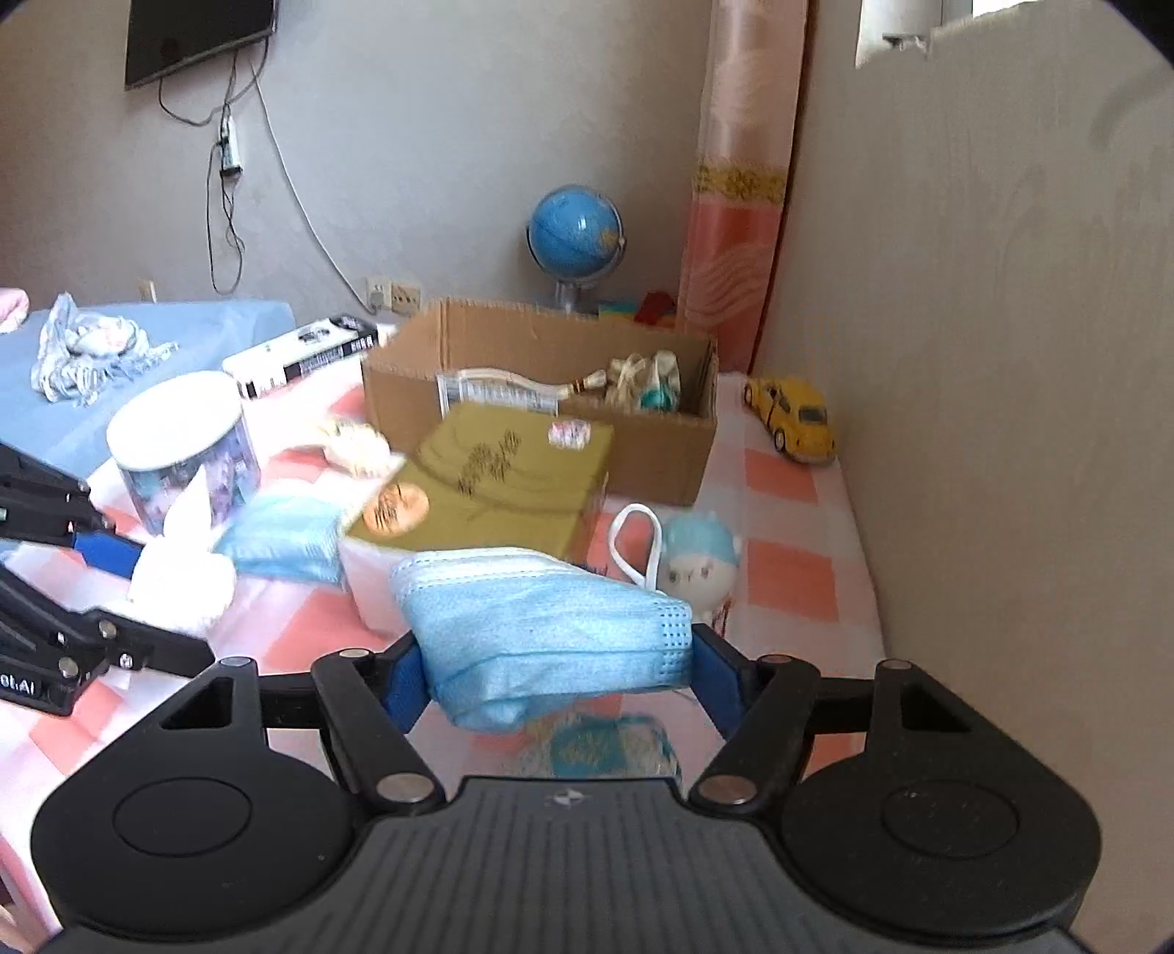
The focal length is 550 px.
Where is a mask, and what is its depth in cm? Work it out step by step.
Position in the image: (544, 624)
Edges: (419, 645), (691, 628)
Size in pixels = sqrt((691 - 419)^2 + (645 - 628)^2) = 273 px
Real size ≈ 5.9 cm
Depth = focal length * real size / size in pixels = 550 * 5.9 / 273 = 11.9 cm
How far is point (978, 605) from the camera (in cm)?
18.7
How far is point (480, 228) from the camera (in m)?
1.233
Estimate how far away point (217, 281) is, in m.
1.432
